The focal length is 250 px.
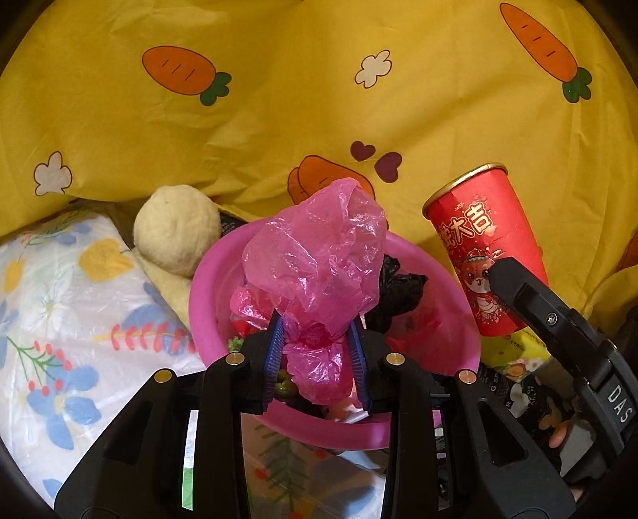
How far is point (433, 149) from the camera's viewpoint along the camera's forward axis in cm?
29.1

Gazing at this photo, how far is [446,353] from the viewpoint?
178mm

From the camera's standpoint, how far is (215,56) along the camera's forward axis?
27.1 centimetres

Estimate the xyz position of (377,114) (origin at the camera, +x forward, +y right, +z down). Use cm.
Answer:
(28.7, 8.5, -19.3)

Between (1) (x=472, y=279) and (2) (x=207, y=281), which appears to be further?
(2) (x=207, y=281)

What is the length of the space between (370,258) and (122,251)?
0.295 m

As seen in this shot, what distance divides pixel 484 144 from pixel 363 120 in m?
0.175

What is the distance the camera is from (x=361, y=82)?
0.281m

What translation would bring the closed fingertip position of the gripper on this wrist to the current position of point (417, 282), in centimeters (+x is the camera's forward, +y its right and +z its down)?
(10.5, 10.6, -0.6)

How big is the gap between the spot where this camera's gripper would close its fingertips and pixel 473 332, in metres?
0.141

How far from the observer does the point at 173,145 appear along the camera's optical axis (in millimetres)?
339

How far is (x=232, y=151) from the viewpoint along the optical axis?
0.418 meters

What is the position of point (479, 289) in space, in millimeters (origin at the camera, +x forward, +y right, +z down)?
(102, 83, 18)

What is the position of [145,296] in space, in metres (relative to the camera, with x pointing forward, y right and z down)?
(0.207, -0.179, 0.043)

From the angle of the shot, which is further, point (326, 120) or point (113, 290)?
point (326, 120)

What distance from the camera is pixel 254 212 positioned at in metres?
0.487

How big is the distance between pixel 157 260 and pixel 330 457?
1.021 feet

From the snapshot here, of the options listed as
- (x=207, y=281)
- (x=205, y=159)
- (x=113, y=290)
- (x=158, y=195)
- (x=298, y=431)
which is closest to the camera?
(x=298, y=431)

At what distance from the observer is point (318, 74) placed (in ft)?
1.031

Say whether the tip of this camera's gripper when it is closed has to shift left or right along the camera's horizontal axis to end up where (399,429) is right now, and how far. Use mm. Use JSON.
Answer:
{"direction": "right", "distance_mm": 21}

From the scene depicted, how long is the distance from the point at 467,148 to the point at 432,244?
160mm

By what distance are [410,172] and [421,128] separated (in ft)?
0.231

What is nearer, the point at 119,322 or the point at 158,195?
the point at 119,322

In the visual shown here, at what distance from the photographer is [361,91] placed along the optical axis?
0.286 metres

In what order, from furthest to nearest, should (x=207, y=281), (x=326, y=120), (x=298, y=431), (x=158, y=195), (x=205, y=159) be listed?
(x=205, y=159), (x=326, y=120), (x=158, y=195), (x=207, y=281), (x=298, y=431)

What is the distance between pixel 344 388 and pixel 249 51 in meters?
0.470

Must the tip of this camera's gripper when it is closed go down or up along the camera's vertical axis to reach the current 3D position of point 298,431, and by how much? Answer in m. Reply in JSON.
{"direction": "down", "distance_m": 0.049}
